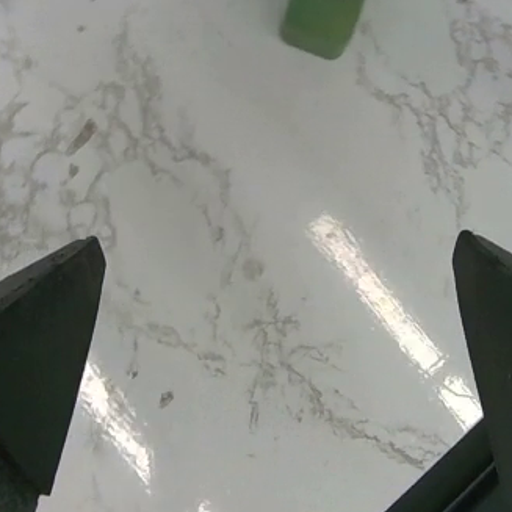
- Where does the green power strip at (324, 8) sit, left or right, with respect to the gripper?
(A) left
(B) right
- (B) right
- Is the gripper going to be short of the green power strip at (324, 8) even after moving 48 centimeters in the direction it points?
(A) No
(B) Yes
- (A) No
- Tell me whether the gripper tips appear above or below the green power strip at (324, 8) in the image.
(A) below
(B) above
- (A) below
